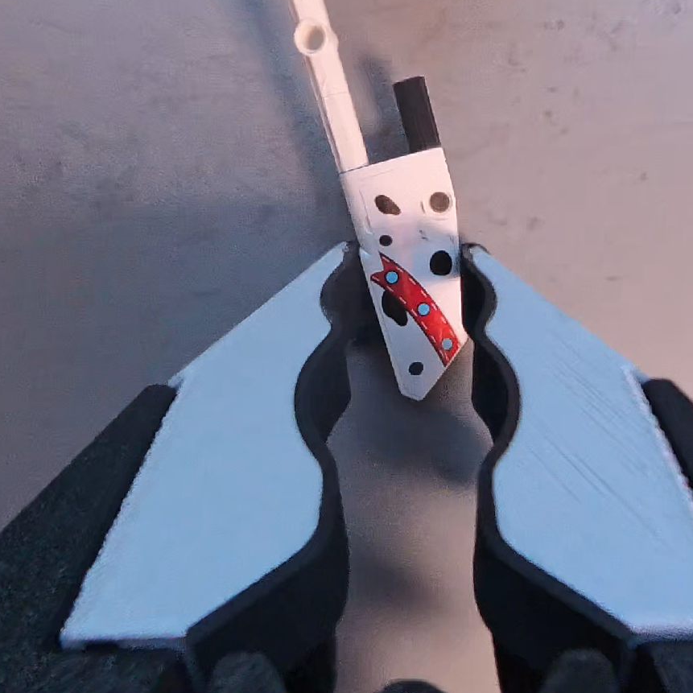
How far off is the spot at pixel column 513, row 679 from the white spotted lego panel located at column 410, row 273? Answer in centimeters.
10 centimeters
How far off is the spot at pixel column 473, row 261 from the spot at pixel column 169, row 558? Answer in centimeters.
8 centimeters
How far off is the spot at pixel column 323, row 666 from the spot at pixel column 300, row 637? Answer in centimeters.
9 centimeters
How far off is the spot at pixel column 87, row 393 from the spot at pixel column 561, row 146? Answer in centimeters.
13 centimeters
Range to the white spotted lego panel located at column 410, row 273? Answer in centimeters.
14 centimeters
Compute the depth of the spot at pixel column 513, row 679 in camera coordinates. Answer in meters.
0.15 meters
